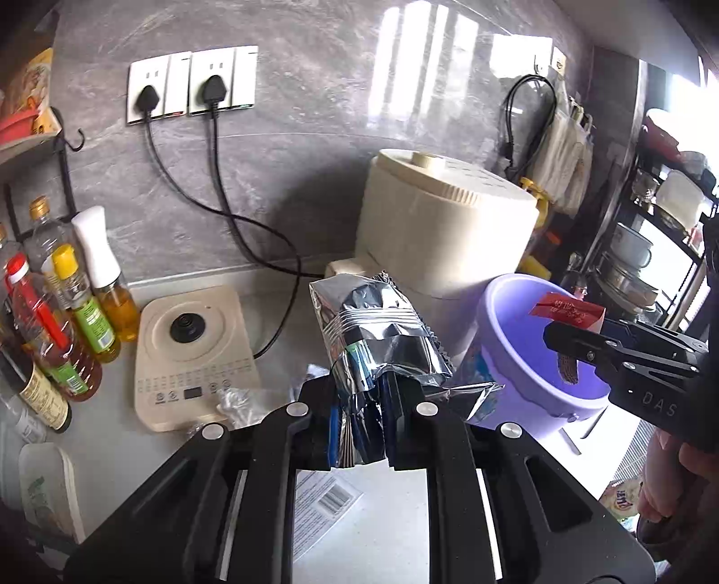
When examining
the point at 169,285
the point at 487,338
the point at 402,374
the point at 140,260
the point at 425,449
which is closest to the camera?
the point at 425,449

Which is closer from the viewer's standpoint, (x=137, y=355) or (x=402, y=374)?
(x=402, y=374)

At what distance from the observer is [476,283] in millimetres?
286

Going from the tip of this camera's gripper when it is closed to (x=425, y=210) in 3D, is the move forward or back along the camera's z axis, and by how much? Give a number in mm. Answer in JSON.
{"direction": "forward", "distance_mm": 121}

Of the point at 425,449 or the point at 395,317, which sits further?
the point at 395,317

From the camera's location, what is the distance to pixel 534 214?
281 millimetres

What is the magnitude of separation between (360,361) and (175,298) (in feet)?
1.33

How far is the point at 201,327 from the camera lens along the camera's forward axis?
1.109 ft

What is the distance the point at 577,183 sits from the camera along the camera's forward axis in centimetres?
51.2

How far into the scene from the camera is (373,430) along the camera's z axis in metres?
0.09

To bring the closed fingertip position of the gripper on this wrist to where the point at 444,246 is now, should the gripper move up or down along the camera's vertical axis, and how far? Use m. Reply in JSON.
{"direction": "up", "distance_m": 0.076}

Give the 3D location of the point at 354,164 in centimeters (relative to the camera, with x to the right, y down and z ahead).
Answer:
(-0.6, -19.2, 40.0)

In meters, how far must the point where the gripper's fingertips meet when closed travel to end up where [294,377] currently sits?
0.24

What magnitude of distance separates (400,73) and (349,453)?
456mm

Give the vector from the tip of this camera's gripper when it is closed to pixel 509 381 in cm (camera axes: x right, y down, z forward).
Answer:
(13.0, 4.5, 7.3)

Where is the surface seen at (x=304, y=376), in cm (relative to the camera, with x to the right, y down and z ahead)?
(-7.1, 11.5, 34.5)

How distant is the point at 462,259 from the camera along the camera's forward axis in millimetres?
265

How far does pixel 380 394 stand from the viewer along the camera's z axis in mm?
90

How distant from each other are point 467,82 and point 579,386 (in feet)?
1.66

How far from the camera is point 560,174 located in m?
0.48

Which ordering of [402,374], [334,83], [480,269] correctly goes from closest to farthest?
[402,374] → [480,269] → [334,83]

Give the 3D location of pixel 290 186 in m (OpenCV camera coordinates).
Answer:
(-0.101, -0.151, 0.381)

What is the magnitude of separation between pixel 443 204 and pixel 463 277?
0.08m

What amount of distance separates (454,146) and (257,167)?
34.8 centimetres

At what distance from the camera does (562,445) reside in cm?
27.6
